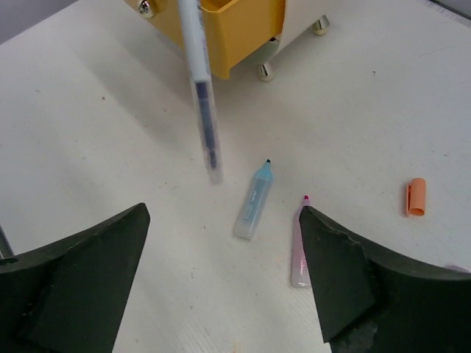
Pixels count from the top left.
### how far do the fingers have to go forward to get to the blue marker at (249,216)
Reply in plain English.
In the gripper's forward direction, the gap from the tips to the blue marker at (249,216) measures 9.8 cm.

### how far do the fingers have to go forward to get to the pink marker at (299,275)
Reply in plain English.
In the gripper's forward direction, the gap from the tips to the pink marker at (299,275) measures 3.5 cm.

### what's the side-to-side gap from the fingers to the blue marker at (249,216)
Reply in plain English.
Relative to the jaws, the side-to-side position of the blue marker at (249,216) is 2.1 cm right.

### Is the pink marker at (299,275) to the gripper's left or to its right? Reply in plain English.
In this image, the pink marker at (299,275) sits on the gripper's right.

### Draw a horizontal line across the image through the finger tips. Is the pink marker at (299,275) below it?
Yes.

